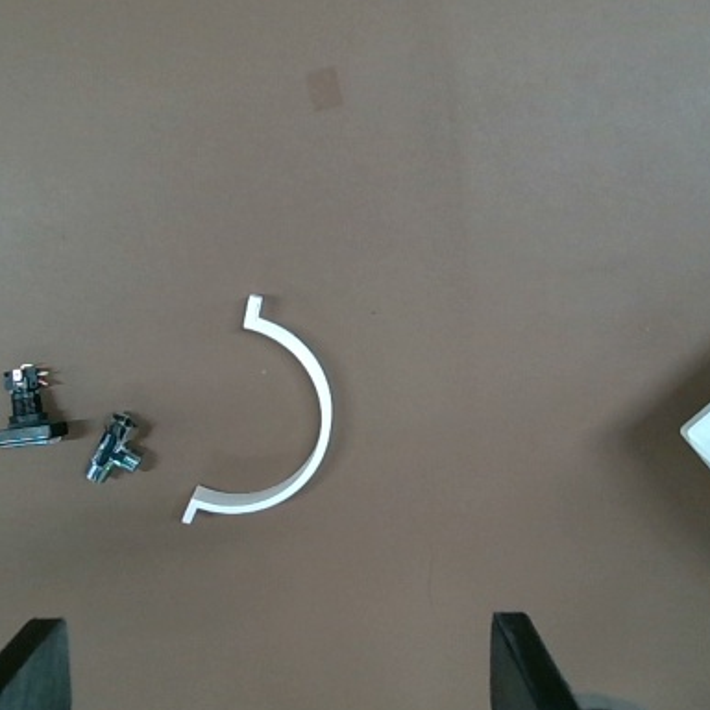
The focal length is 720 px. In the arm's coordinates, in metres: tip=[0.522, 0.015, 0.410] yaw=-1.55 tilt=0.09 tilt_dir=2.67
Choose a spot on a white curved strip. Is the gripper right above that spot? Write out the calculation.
White curved strip: at (206, 500)
Going straight down, the gripper lands at: (339, 350)
Gap right in the picture ≈ -0.112 m
Gap up in the picture ≈ -0.122 m
Picture right, in the arm's axes = (cos(yaw), sin(yaw)) = (cos(-1.55), sin(-1.55)) = (0.021, -1.000)
Picture up, in the arm's axes = (-sin(yaw), cos(yaw)) = (1.000, 0.021)
Move = gap right × picture right + gap up × picture up = -0.112 × (0.021, -1.000) + (-0.122) × (1.000, 0.021) = (-0.124, 0.109) m
New position = tip + move = (0.522, 0.015) + (-0.124, 0.109) = (0.398, 0.124) m
Distance to move = √((-0.124)² + 0.109²) = 0.165 m
Lined up (within 0.02 m)? 0.165 ≥ 0.02, so no
